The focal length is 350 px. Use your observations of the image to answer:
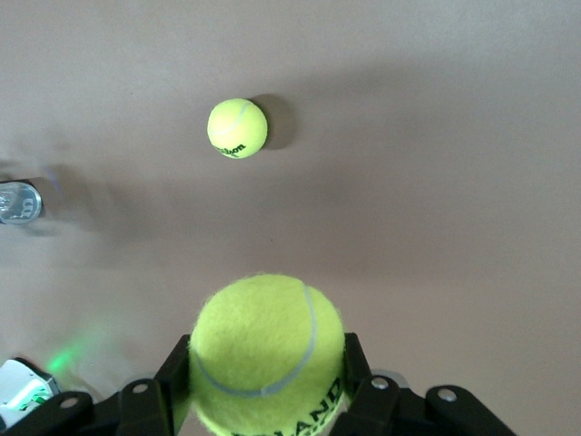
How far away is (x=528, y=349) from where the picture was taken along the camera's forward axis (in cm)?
44.3

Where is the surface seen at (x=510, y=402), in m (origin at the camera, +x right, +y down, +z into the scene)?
(0.306, 0.257, 0.488)

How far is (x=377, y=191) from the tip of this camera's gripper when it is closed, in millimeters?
294

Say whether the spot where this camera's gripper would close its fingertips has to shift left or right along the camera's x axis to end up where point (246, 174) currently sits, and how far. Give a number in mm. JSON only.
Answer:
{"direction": "left", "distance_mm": 51}

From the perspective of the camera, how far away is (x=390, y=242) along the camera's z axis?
443 mm

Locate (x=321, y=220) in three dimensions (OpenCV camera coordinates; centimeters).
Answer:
(3.8, 0.1, 46.2)

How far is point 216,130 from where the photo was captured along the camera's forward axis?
385 millimetres

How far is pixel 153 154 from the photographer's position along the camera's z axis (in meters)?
0.507

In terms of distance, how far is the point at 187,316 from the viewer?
0.641m

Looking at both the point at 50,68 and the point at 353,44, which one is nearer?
the point at 353,44

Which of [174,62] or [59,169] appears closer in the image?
[174,62]

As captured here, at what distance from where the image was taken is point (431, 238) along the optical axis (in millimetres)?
422

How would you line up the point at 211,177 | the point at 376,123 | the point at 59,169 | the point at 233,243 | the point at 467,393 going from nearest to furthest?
the point at 467,393
the point at 376,123
the point at 211,177
the point at 233,243
the point at 59,169

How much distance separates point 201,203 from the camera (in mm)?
516

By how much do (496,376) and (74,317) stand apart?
0.822 m

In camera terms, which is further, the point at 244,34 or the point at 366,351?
the point at 366,351

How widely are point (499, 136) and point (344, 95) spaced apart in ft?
0.538

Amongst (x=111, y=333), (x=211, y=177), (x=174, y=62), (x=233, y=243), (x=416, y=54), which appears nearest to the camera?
(x=416, y=54)

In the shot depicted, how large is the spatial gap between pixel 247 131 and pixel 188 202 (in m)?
0.188

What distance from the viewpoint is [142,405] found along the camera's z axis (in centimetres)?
10.3

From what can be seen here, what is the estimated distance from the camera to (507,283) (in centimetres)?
41.5

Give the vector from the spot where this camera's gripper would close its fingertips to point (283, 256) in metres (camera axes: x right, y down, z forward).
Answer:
(-0.002, -0.006, 0.345)

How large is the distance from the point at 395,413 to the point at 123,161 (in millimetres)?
535

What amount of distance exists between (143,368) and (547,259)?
0.779 m

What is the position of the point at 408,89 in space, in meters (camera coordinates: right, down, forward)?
(0.119, -0.134, 0.361)

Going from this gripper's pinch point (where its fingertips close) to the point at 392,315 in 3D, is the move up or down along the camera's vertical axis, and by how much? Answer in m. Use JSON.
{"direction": "down", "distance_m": 0.075}

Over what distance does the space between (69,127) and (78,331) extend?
49.7 centimetres
